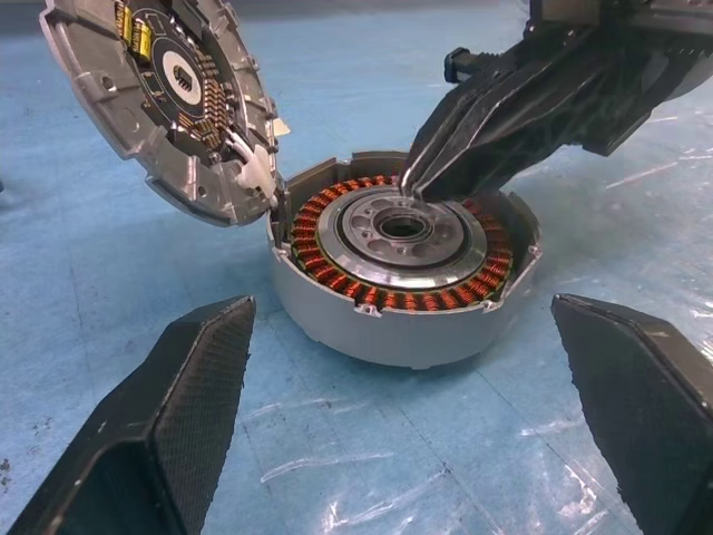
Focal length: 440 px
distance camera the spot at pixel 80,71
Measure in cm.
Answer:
9 cm.
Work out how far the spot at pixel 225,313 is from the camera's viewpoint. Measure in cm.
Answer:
9 cm.
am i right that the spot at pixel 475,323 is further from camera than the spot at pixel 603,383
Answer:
Yep.
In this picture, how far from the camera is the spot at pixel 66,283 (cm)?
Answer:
17 cm.
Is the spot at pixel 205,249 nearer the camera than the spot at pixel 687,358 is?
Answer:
Nope.
